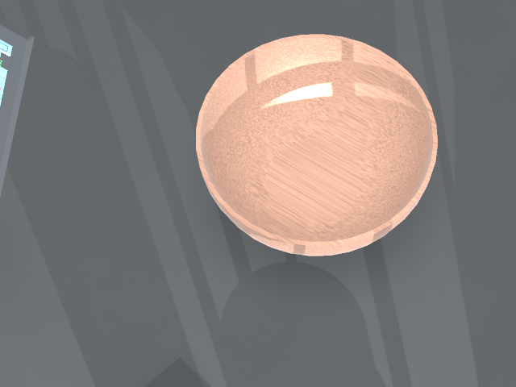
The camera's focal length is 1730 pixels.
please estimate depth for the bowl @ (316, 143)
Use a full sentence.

The bowl @ (316, 143) lies at roughly 120.2 cm from the camera.

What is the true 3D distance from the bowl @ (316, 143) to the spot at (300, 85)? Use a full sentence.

The bowl @ (316, 143) and the spot at (300, 85) sit about 4.2 cm from each other.

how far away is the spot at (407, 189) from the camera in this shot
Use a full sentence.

The camera depth at the spot at (407, 189) is 115.7 cm.

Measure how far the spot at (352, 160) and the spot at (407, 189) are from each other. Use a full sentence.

In the real scene, the spot at (352, 160) and the spot at (407, 189) are separated by 5.5 cm, point to point.

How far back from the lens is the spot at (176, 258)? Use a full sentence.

The depth of the spot at (176, 258) is 116.7 cm.

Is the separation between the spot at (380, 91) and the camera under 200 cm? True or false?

True.

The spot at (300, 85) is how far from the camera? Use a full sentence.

The z-distance from the camera to the spot at (300, 85) is 119.7 cm.

